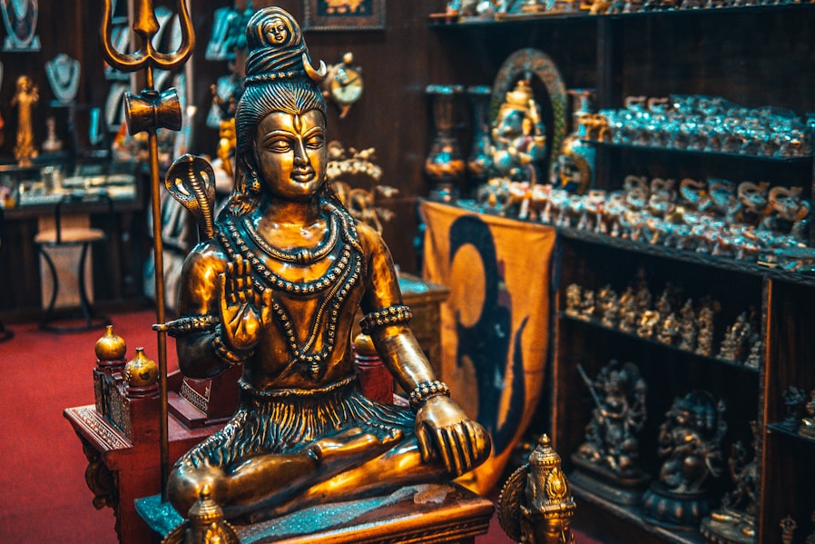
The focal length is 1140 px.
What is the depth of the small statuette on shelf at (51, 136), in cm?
926.6
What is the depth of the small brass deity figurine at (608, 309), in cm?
425.4
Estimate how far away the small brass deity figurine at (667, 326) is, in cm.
396.5
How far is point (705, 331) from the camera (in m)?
3.85
